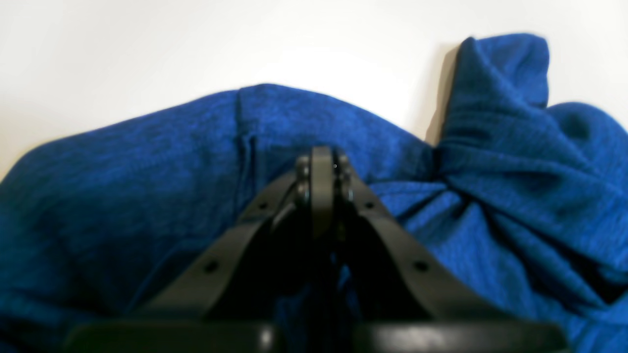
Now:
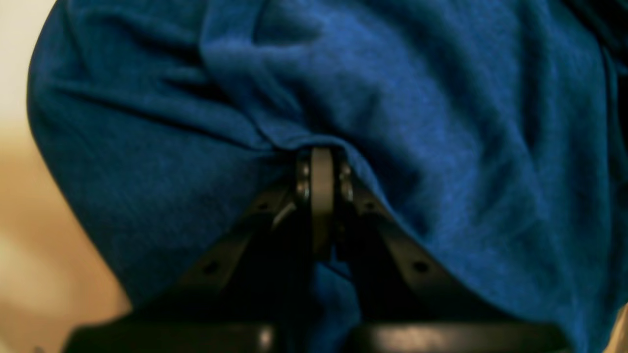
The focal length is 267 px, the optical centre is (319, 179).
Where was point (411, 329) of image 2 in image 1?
on the gripper
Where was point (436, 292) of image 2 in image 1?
on the gripper
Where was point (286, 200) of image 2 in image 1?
on the gripper
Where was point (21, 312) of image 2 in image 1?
out of view
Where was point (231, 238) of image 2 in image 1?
on the gripper
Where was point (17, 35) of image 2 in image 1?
out of view
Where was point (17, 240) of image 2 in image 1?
out of view
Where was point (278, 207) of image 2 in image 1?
on the gripper
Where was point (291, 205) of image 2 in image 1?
on the gripper
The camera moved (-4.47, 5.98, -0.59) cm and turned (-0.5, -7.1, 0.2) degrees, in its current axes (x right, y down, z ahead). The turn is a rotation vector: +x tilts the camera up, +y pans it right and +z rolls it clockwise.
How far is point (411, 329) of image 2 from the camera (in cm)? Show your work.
In image 1: it moves with the camera, so can't triangulate
Estimated depth ≈ 3.9 cm
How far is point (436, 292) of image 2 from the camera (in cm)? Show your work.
In image 1: it moves with the camera, so can't triangulate
Estimated depth ≈ 5.5 cm
